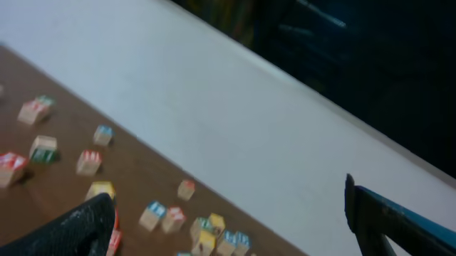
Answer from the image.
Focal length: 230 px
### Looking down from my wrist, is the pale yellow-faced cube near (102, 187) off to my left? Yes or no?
Yes.

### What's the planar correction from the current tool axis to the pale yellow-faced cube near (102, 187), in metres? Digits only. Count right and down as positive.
-0.207, 0.179

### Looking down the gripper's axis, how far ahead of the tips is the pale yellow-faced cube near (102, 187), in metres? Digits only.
0.232

